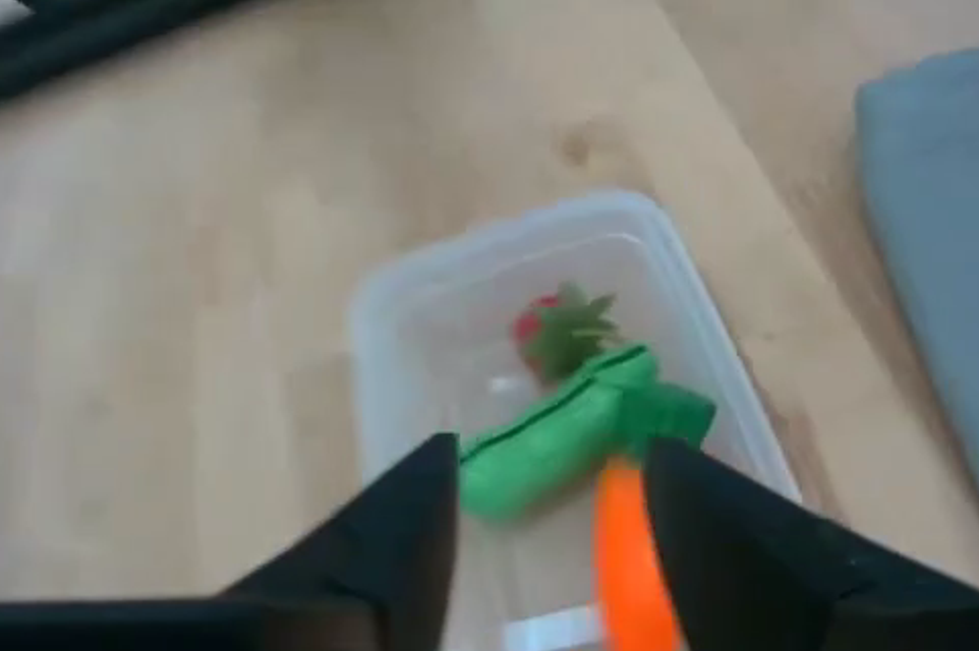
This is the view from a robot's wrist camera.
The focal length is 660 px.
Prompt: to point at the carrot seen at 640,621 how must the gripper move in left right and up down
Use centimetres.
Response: right by 3.3 and down by 9.1

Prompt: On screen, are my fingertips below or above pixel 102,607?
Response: above

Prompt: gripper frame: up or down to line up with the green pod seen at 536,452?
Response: down

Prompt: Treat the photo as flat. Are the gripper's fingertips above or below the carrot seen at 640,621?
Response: above

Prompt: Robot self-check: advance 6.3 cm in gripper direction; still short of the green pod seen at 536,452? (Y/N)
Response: Y

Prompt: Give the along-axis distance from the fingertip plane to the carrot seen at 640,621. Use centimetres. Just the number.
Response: 6.5

